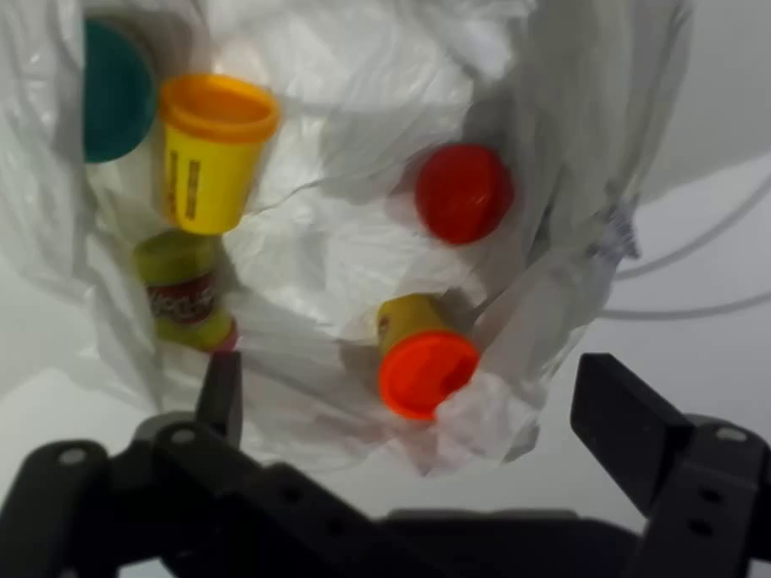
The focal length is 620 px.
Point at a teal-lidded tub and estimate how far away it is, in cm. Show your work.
Location: (114, 95)
Edges: (118, 157), (121, 31)
Size in the image = sqrt((121 - 118)^2 + (157 - 31)^2) = 126 px
True size ≈ 4.4 cm
Depth = focal length * true size / size in the image = 620 * 4.4 / 126 = 21.7 cm
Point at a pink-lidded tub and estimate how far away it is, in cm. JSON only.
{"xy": [185, 293], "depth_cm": 28.9}
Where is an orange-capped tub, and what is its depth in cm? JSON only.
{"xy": [427, 362], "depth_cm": 30.4}
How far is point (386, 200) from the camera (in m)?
0.308
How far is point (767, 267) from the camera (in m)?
0.351
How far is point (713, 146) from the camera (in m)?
0.308
